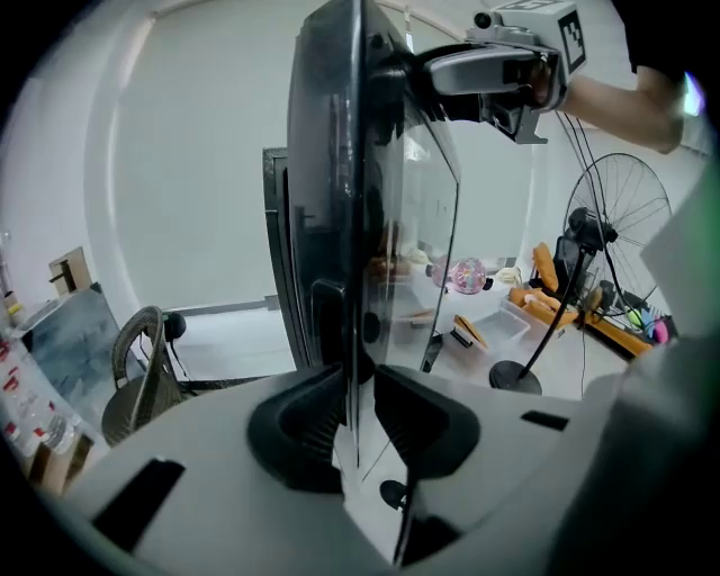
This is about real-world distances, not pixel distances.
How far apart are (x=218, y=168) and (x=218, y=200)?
0.15 metres

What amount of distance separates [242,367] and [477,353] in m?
1.31

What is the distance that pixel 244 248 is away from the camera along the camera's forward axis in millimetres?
738

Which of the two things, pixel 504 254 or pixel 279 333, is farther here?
pixel 504 254

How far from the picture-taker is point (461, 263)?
1147 millimetres

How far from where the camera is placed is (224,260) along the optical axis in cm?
72.6

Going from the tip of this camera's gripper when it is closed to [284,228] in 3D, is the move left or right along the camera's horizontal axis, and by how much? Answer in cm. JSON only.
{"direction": "left", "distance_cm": 13.8}

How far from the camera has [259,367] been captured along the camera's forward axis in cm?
77.9

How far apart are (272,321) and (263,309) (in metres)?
0.12

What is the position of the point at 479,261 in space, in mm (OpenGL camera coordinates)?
(900, 181, -1121)

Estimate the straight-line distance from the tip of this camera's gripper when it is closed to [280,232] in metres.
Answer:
0.26

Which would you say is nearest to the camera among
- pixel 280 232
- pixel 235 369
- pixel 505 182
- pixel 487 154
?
pixel 280 232

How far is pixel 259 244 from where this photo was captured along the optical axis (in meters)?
0.76

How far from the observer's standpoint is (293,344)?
1.181ft

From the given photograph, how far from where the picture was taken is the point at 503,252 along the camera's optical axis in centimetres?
141.3

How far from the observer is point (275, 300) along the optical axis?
3.021 ft

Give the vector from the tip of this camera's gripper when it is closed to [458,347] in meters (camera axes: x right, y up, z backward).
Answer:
(0.622, -0.344, -0.859)

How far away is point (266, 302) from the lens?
2.996 feet

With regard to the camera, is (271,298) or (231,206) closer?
(231,206)

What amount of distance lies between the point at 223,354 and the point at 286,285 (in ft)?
2.48

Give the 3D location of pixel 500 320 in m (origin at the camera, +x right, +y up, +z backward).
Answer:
(1.196, -0.297, -1.199)

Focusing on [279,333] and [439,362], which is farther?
[439,362]

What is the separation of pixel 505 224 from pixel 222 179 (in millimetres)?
2116

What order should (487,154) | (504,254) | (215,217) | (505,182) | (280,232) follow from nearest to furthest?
1. (280,232)
2. (215,217)
3. (487,154)
4. (505,182)
5. (504,254)

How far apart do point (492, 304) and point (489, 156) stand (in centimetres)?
120.3

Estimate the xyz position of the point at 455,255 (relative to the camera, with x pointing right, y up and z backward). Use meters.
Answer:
(0.720, 0.226, -1.186)

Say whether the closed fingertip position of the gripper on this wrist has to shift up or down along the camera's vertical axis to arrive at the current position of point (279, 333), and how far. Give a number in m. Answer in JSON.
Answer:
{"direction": "down", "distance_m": 0.191}
